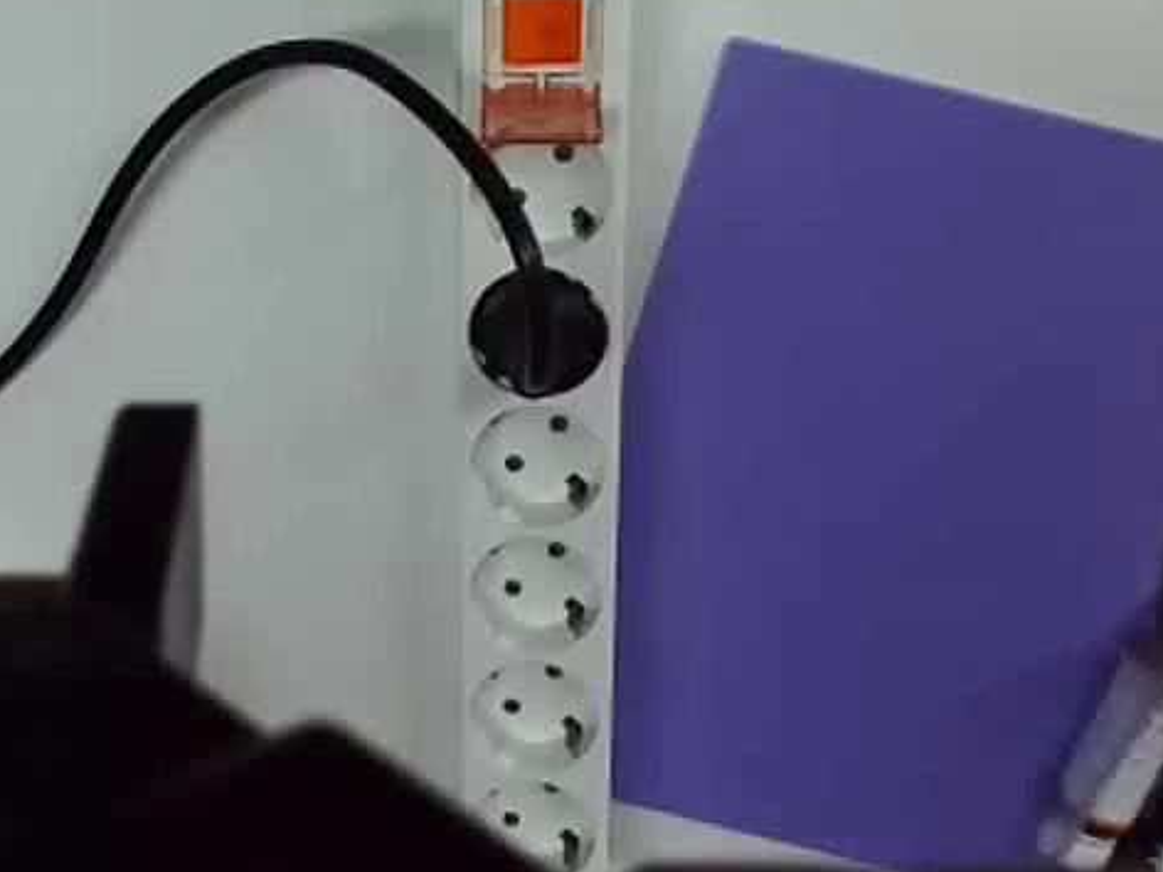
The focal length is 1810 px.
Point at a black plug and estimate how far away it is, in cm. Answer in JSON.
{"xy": [538, 331], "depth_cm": 46.0}
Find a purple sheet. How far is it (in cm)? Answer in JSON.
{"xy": [989, 286], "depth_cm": 54.6}
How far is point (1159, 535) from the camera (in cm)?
56.5
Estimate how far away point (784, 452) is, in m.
0.567
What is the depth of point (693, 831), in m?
0.613
